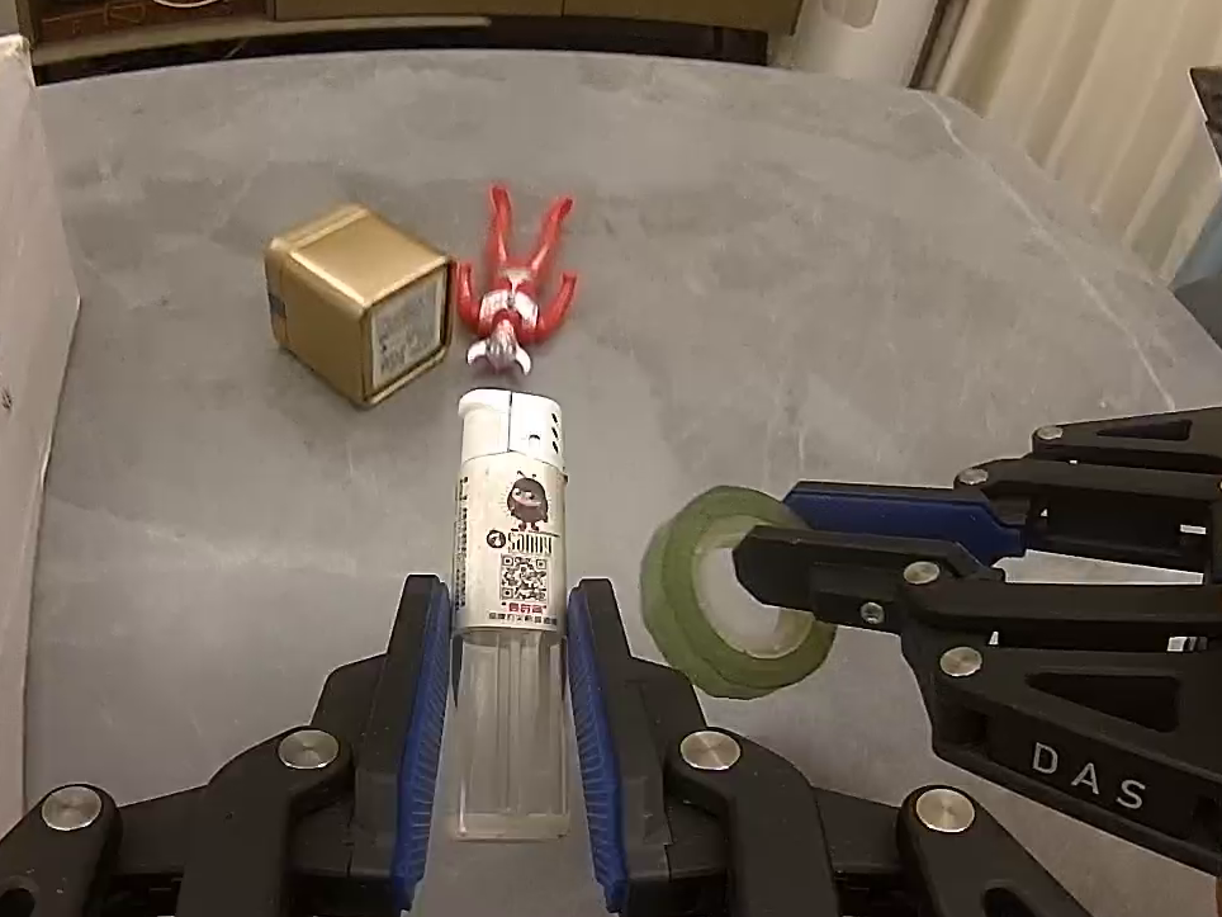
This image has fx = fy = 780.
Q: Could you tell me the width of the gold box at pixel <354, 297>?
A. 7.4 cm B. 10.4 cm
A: A
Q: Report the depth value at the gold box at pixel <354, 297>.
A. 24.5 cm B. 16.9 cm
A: A
